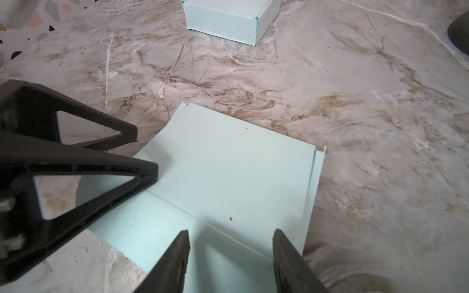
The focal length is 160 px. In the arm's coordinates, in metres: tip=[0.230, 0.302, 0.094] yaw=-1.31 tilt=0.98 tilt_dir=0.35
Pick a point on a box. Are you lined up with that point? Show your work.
Box: at (238, 20)
Where the gripper would land if lowered straight down: (231, 239)
Error right in the picture ≈ 0.011 m
Error up in the picture ≈ 0.294 m
Picture right, in the arm's axes = (cos(yaw), sin(yaw)) = (cos(-1.31), sin(-1.31)) = (0.258, -0.966)
Picture up, in the arm's axes = (-sin(yaw), cos(yaw)) = (0.966, 0.258)
Move = error right × picture right + error up × picture up = 0.011 × (0.258, -0.966) + 0.294 × (0.966, 0.258) = (0.287, 0.065) m
New position = tip + move = (0.230, 0.302) + (0.287, 0.065) = (0.517, 0.367) m
Distance to move = √(0.287² + 0.065²) = 0.294 m
Lined up (within 0.02 m)? 0.294 ≥ 0.02, so no
